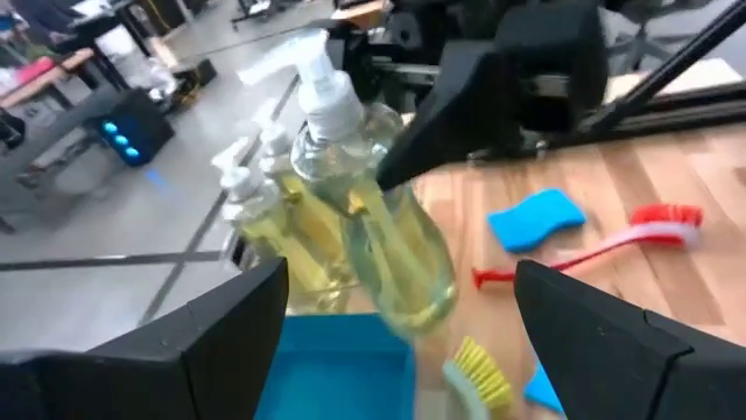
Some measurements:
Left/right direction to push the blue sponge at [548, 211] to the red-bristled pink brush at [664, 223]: right.
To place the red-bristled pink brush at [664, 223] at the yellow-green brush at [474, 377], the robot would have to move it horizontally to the left in the image.
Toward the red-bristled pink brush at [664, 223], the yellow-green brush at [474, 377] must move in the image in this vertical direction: up.
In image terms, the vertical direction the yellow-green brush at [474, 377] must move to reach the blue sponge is up.
